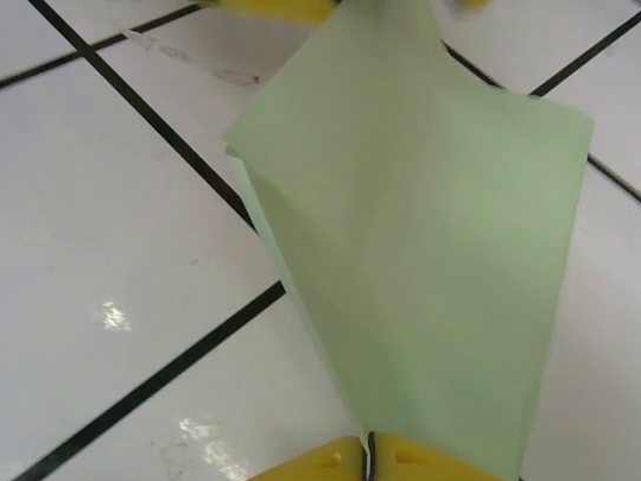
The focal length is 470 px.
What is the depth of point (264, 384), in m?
0.106
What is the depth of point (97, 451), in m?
0.095
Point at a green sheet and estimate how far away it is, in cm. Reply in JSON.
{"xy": [408, 189], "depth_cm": 13.4}
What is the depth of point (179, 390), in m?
0.103
